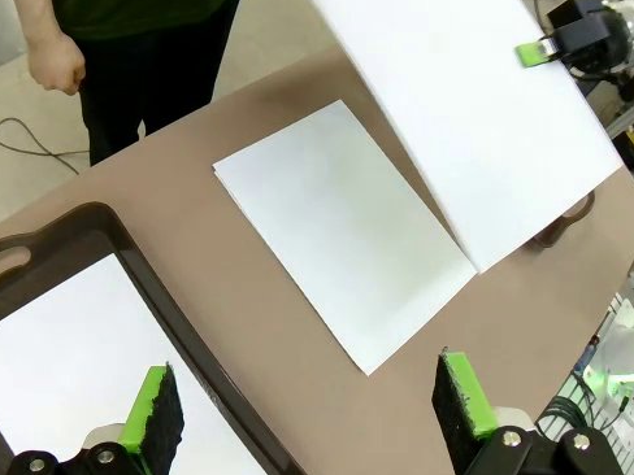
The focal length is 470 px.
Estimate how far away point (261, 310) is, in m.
0.506
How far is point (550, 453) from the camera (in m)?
0.094
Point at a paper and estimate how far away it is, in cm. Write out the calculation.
Location: (354, 235)
Edge pixels: (277, 133), (422, 326)
Apparent size = sqrt((422 - 277)^2 + (326 - 133)^2) = 241 px
Actual size ≈ 30.0 cm
Distance = focal length * actual size / apparent size = 470 * 30.0 / 241 = 58.5 cm
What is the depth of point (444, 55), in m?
0.391
